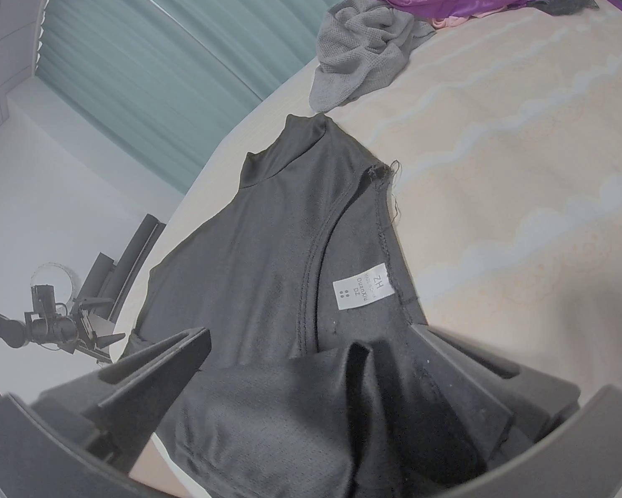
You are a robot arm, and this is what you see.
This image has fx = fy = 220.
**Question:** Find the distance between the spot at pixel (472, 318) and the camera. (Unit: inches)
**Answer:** 3.1 in

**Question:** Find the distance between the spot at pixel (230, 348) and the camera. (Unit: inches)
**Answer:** 6.4 in

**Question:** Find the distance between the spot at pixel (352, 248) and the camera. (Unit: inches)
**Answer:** 5.5 in

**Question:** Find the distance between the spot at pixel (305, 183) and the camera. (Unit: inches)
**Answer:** 8.3 in

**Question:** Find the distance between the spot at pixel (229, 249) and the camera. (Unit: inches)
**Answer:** 10.1 in

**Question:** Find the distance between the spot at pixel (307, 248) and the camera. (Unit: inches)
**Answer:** 6.5 in

